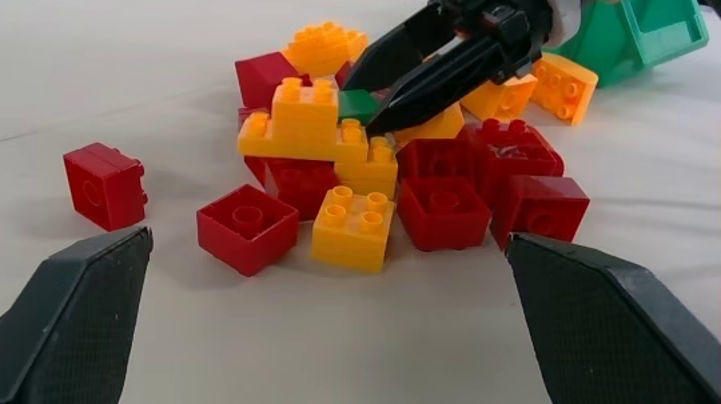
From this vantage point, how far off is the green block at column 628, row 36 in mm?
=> roughly 398 mm
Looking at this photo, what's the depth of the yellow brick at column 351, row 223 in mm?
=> roughly 232 mm
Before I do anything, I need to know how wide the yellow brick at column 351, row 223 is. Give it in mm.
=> roughly 32 mm
